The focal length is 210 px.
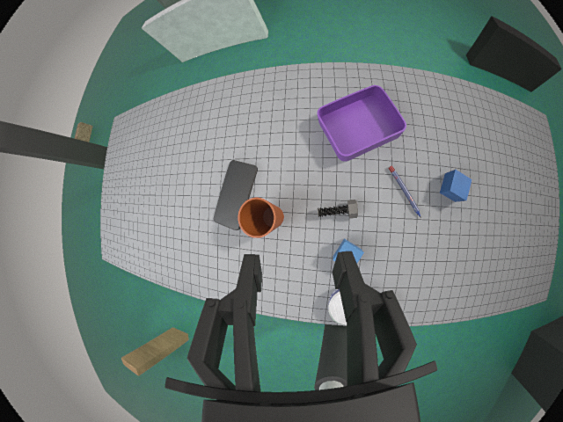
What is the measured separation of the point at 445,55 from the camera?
2.895 ft

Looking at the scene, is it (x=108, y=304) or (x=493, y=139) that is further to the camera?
(x=108, y=304)

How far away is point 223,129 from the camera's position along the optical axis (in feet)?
1.566

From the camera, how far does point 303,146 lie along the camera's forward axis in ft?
1.397

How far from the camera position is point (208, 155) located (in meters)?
0.486

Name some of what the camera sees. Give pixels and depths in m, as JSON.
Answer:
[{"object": "tray", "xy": [361, 122], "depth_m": 0.391}, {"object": "block", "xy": [456, 185], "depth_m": 0.299}, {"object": "pen", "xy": [405, 190], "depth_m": 0.362}, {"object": "bolt", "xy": [347, 209], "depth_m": 0.381}, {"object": "cup", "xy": [259, 217], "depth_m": 0.427}, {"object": "cube", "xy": [349, 247], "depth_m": 0.359}]

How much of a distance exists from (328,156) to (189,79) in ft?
5.525

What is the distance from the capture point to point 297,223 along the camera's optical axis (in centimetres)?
42.7

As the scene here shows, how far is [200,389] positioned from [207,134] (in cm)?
53.5

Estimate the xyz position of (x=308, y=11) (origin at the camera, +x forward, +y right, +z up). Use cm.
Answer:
(115.3, 22.5, 167.2)

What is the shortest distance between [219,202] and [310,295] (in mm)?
292

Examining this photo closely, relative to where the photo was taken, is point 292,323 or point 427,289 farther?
point 292,323

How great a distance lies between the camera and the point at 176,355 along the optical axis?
56.25 inches

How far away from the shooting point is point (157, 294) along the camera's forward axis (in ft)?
4.782

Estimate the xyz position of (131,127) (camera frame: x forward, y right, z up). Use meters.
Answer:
(0.587, -0.561, 0.314)

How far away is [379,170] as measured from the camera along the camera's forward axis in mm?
385

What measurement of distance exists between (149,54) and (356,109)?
273.5 cm

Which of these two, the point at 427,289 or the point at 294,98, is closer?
the point at 427,289
